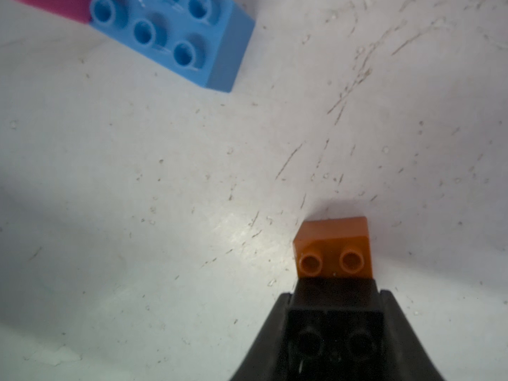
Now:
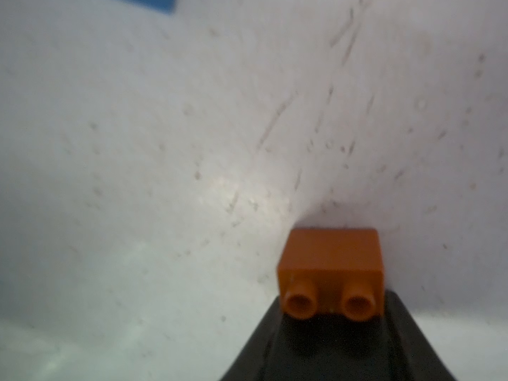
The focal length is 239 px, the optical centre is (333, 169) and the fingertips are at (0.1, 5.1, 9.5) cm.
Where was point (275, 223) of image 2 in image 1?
[284, 235]
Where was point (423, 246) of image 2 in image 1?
[394, 252]
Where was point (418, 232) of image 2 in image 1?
[390, 241]
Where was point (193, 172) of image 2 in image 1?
[228, 195]
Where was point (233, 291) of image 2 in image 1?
[247, 294]
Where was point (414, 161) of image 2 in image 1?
[384, 188]
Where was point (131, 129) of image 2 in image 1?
[186, 164]
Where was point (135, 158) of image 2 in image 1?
[185, 184]
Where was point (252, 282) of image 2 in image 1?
[262, 286]
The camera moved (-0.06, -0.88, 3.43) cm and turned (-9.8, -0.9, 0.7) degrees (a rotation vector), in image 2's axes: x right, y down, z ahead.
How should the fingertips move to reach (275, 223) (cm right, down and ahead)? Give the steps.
In image 1: (284, 235)
Lens distortion: small, but non-square pixels can throw off triangulation
Depth by eye ≈ 8.9 cm
Right of the camera = (x − centre x) × depth ÷ focal length = (275 − 333) × 8.9 ÷ 239 = -2.2 cm
Down from the camera = (y − centre y) × depth ÷ focal length = (223 − 169) × 8.9 ÷ 239 = 2.0 cm
Offset = (right, down, depth) − fingertips = (-2.2, 2.0, 8.9) − (0.1, 5.1, 9.5) = (-2.3, -3.1, -0.6) cm
Would the fingertips close on that exact spot? no
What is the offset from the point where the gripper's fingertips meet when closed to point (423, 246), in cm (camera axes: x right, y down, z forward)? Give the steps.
In image 1: (394, 252)
Lens distortion: small, but non-square pixels can throw off triangulation
Depth by eye ≈ 8.6 cm
Right of the camera ≈ 3.2 cm
Down from the camera ≈ 2.6 cm
Offset = (right, down, depth) − fingertips = (3.2, 2.6, 8.6) − (0.1, 5.1, 9.5) = (3.1, -2.5, -0.9) cm
Would the fingertips close on that exact spot? no
